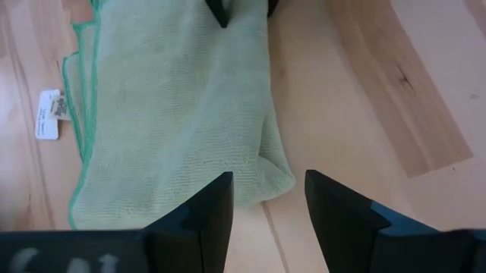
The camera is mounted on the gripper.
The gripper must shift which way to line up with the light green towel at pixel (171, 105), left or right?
left

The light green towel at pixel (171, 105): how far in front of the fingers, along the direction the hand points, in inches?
3.8 inches

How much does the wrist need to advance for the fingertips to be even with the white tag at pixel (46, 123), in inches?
5.4 inches

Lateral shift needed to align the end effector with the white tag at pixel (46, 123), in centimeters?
21.0 centimeters left

